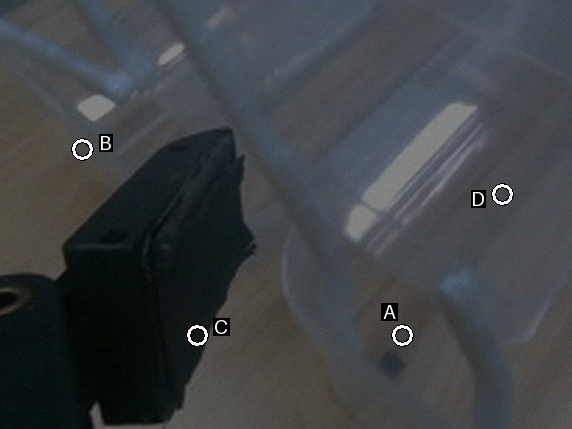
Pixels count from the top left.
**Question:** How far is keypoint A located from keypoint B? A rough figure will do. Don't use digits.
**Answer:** twenty-one centimetres

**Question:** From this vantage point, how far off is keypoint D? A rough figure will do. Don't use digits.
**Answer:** thirty-one centimetres

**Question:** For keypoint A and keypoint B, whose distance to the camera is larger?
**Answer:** keypoint B

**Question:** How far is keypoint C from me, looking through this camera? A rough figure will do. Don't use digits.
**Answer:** nine centimetres

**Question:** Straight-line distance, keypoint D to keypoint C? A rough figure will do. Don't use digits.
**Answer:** twenty-six centimetres

